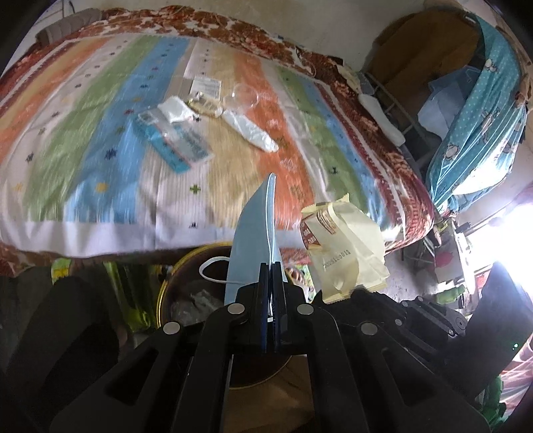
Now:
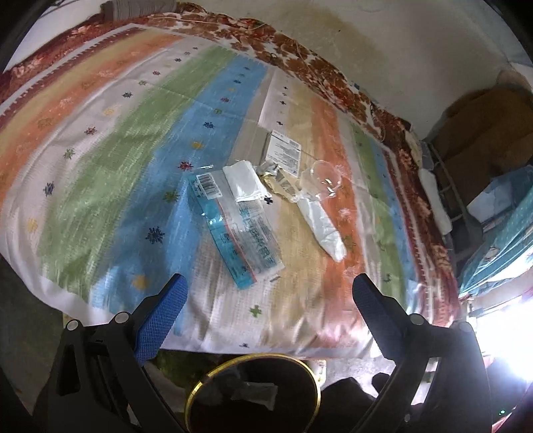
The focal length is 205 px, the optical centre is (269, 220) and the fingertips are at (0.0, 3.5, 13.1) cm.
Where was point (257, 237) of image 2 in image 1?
[190, 141]
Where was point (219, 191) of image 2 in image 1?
[155, 118]
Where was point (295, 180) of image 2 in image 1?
[218, 101]
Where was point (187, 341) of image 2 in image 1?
[142, 230]
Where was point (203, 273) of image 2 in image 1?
[148, 169]
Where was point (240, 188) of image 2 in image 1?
[171, 113]
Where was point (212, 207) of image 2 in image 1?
[151, 129]
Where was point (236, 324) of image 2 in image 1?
[180, 202]
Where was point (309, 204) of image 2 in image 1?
[234, 116]
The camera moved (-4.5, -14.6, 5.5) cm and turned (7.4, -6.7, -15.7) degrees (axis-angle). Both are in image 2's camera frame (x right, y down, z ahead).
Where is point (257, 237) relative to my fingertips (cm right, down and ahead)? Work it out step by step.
In image 1: (190, 141)
Lens distortion: too large to triangulate
Estimated depth: about 29.1 cm
Right of the camera = (x - centre x) * depth / focal length = (257 - 269) * 29.1 / 205 = -1.7 cm
Down from the camera = (y - centre y) * depth / focal length = (237 - 220) * 29.1 / 205 = 2.4 cm
Offset = (right, down, depth) - fingertips = (-1.7, 2.4, 29.1) - (0.0, 3.5, 13.1) = (-1.7, -1.1, 16.0) cm
Is that point where the fingertips would close? no
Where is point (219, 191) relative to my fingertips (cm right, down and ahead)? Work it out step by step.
In image 1: (155, 118)
Lens distortion: too large to triangulate
Estimated depth: about 29.1 cm
Right of the camera: about -7.4 cm
Down from the camera: about -4.3 cm
Offset = (right, down, depth) - fingertips = (-7.4, -4.3, 29.1) - (0.0, 3.5, 13.1) = (-7.4, -7.8, 16.0) cm
Is that point where the fingertips would close? no
